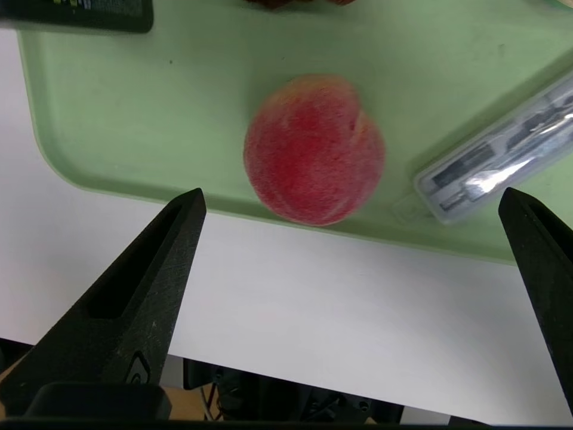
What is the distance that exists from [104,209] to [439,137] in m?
0.233

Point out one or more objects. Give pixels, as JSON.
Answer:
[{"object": "peach", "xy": [313, 150]}]

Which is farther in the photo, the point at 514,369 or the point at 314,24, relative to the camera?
the point at 514,369

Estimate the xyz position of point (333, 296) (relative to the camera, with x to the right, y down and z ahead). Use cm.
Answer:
(3.3, 5.7, 26.9)

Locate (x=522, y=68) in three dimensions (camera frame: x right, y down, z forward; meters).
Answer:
(0.122, -0.076, 0.190)

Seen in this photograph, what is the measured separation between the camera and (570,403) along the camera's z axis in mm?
77

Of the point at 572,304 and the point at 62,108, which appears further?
the point at 62,108

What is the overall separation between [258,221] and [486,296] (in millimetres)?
157

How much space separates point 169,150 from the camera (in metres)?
0.256

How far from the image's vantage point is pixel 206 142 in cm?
24.8

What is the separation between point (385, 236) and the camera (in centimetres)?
24.0

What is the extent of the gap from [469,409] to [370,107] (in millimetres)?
234

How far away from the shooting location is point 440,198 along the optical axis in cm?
21.1

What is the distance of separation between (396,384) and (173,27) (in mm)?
284

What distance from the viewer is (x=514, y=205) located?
10.4 cm

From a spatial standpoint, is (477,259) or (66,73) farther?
(66,73)

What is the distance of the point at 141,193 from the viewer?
266 millimetres

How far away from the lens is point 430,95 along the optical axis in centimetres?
20.6
